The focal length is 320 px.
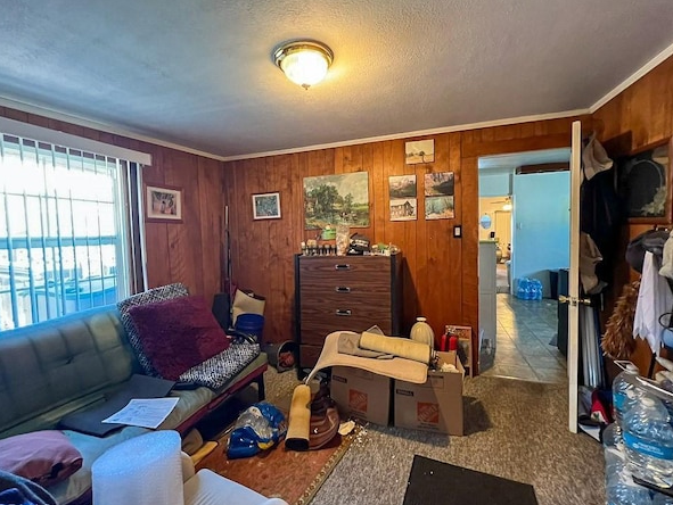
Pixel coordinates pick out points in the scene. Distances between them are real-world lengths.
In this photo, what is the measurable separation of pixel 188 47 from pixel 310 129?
1.42 m

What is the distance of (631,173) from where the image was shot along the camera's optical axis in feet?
6.84

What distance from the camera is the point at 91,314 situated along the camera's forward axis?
7.18 feet

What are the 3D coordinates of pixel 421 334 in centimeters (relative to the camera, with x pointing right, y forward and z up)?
(72, 272, -70)

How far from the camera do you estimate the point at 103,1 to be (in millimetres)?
1237

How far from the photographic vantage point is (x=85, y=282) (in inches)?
96.9

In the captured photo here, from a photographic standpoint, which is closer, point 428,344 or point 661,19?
point 661,19

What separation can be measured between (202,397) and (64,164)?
1917mm

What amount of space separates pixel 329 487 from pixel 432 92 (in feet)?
8.12

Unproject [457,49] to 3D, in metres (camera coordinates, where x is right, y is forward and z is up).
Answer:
(0.62, 1.63, 1.04)

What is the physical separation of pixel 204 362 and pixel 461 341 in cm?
219

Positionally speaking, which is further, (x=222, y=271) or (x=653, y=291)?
(x=222, y=271)

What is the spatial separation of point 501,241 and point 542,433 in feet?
27.0

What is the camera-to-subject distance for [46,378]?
1783mm

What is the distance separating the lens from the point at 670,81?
5.56 feet

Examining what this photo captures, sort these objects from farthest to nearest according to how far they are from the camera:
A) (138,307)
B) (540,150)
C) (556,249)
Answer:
(556,249) → (540,150) → (138,307)

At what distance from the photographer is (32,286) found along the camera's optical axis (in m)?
2.12

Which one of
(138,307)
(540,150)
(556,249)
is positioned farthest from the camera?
(556,249)

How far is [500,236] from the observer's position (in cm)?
945

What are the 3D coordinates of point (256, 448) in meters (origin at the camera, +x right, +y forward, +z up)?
(-0.50, 2.04, -1.23)

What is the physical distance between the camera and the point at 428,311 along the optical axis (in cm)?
316

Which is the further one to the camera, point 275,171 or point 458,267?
point 275,171

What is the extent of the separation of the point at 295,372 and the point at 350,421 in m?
1.03
